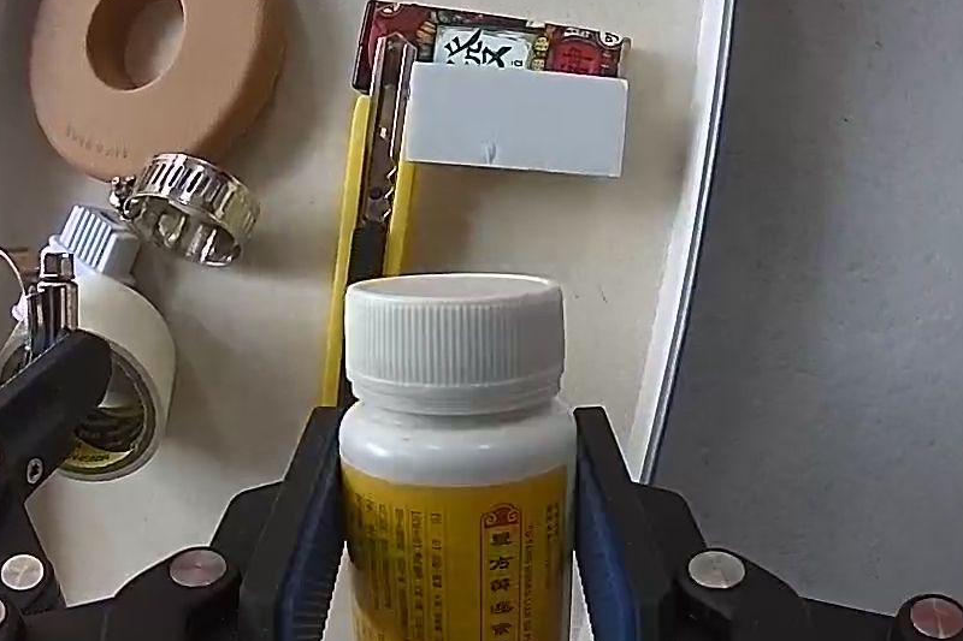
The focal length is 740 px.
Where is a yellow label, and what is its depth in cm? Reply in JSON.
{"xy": [461, 574], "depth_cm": 9.1}
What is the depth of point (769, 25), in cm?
18.2
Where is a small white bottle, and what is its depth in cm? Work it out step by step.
Pixel: (454, 438)
Edges: (343, 490), (572, 490)
Size in pixels = 572 - 343 = 229 px
Actual size: about 3.1 cm
Depth = focal length * actual size / size in pixels = 740 * 3.1 / 229 = 10.0 cm
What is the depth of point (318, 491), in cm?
9.3
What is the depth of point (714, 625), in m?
0.069
